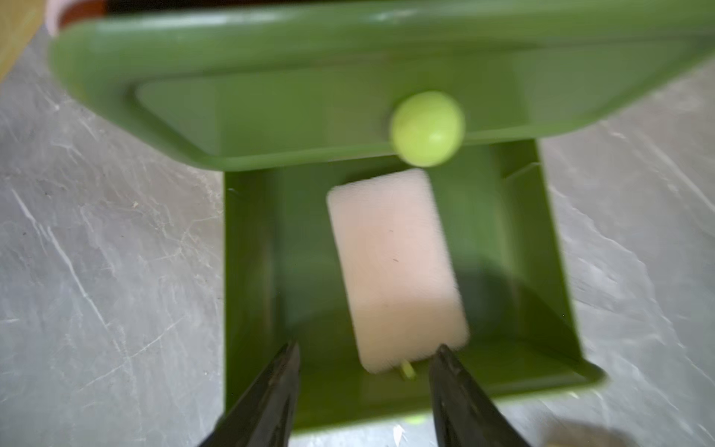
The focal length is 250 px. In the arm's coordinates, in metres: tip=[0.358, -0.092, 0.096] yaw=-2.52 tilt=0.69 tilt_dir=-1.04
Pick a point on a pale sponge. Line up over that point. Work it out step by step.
Pale sponge: pixel (395, 266)
Where the gripper would land: (351, 325)
Error right in the picture ≈ 0.027 m
Error up in the picture ≈ 0.035 m
Picture right, in the arm's axes = (cos(yaw), sin(yaw)) = (cos(-2.52), sin(-2.52)) = (-0.813, -0.582)
Picture up, in the arm's axes = (-sin(yaw), cos(yaw)) = (0.582, -0.813)
Move = error right · picture right + error up · picture up = 0.027 · (-0.813, -0.582) + 0.035 · (0.582, -0.813) = (-0.002, -0.044) m
Target = tip + move = (0.358, -0.092) + (-0.002, -0.044) = (0.356, -0.136) m
Length of the move = √((-0.002)² + (-0.044)²) = 0.044 m
Lined up before the move (within 0.02 m)? 0.044 ≥ 0.02, so no
